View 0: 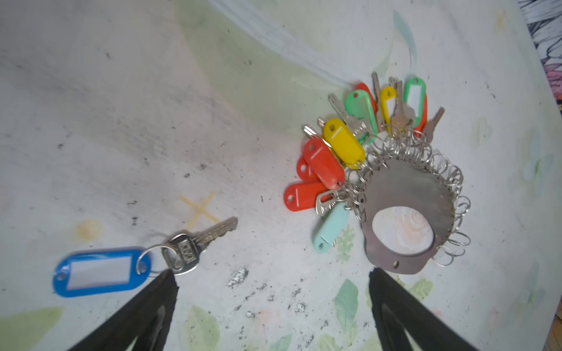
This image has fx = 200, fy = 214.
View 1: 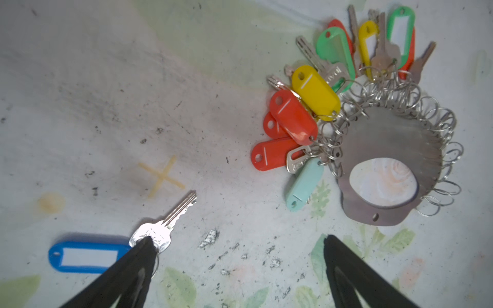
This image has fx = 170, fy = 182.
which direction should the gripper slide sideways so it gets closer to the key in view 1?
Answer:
left
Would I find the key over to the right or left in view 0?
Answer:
right
